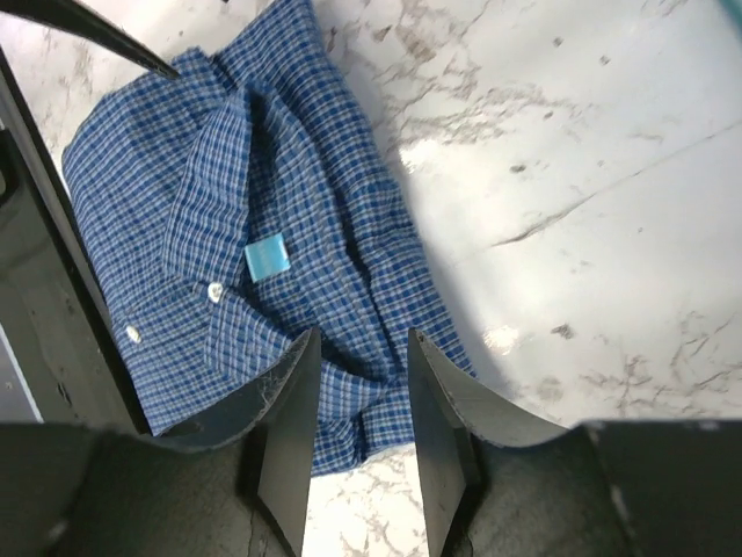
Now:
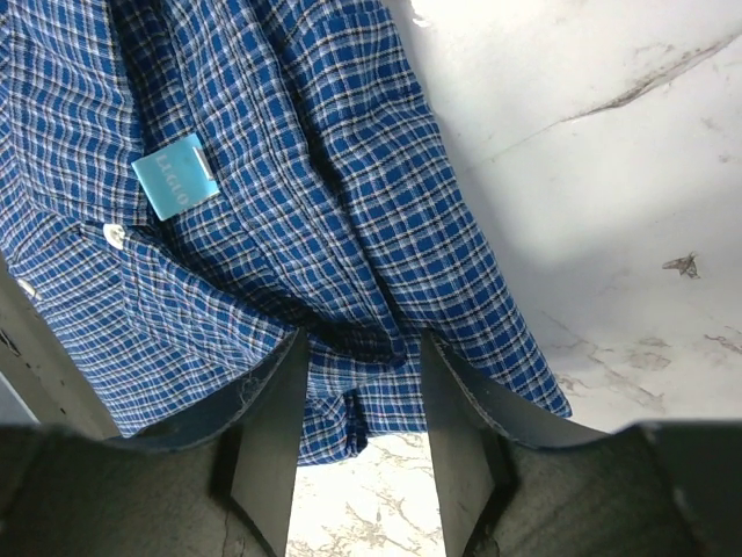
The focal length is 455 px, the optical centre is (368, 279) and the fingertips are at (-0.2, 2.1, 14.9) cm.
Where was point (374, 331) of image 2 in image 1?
[376, 364]
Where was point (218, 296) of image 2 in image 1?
[277, 330]
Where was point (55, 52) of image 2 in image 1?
[208, 184]
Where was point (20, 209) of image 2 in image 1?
[147, 276]
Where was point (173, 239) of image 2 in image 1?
[255, 297]
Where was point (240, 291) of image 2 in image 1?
[292, 333]
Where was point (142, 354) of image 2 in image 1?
[206, 385]
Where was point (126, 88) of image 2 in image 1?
[247, 204]
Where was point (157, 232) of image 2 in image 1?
[242, 292]
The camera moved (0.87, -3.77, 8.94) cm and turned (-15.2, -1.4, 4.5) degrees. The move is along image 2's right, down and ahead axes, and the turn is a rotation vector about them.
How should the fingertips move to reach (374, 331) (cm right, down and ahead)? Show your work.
In image 1: (376, 364)
Lens distortion: small
With the camera's turn undone = (376, 364) rotated by (15.2, 1.4, -4.5) degrees = (389, 241)
Disparity in y = 241 - 331 = -90 px
Pixels from centre = 241 - 279 = -38 px
Depth = (focal length · move down - pixels from centre · move ahead) / disparity = (455 · (-3.77) - (-38) · 8.94) / (-90) = (-1715.35 - (-339.72)) / (-90) = -1375.63 / (-90) = 15.3 cm
Right of the camera = (x - centre x) · depth / focal length = (374 - 368) · 15.3 / 455 = 0.2 cm
Down from the camera = (y - centre y) · depth / focal length = (331 - 279) · 15.3 / 455 = 1.7 cm
From the fingertips = (right, down, depth) - fingertips = (0.2, 1.7, 15.3) - (-0.2, 2.1, 14.9) = (0.4, -0.4, 0.4) cm
Between the fingers? yes
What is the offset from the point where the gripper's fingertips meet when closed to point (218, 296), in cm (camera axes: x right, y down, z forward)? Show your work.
In image 1: (277, 330)
Lens distortion: small
With the camera's turn undone = (277, 330) rotated by (15.2, 1.4, -4.5) degrees = (288, 215)
Disparity in y = 215 - 296 = -81 px
Pixels from centre = 215 - 279 = -64 px
Depth = (focal length · move down - pixels from centre · move ahead) / disparity = (455 · (-3.77) - (-64) · 8.94) / (-81) = (-1715.35 - (-572.16)) / (-81) = -1143.19 / (-81) = 14.1 cm
Right of the camera = (x - centre x) · depth / focal length = (218 - 368) · 14.1 / 455 = -4.6 cm
Down from the camera = (y - centre y) · depth / focal length = (296 - 279) · 14.1 / 455 = 0.5 cm
From the fingertips = (right, down, depth) - fingertips = (-4.6, 0.5, 14.1) - (-0.2, 2.1, 14.9) = (-4.4, -1.6, -0.8) cm
Between the fingers? maybe
